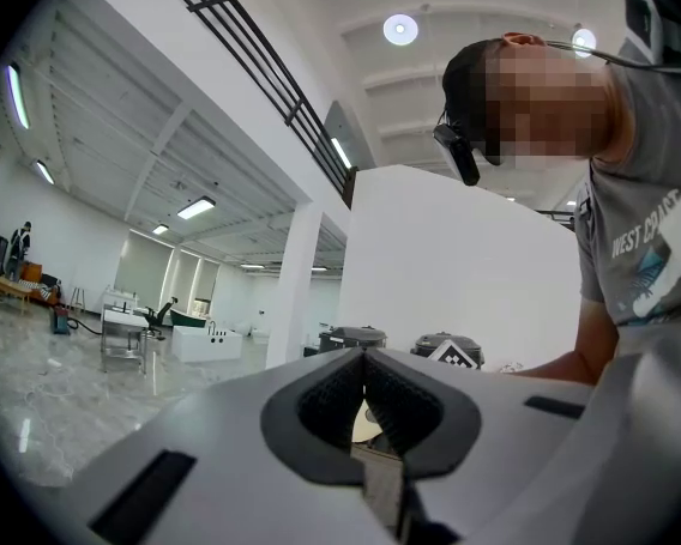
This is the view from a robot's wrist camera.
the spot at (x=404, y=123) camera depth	384.6 cm.
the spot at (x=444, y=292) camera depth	196.2 cm.
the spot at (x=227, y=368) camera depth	324.2 cm.
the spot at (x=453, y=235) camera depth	205.0 cm.
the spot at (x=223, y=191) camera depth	216.4 cm.
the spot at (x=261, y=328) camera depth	596.5 cm.
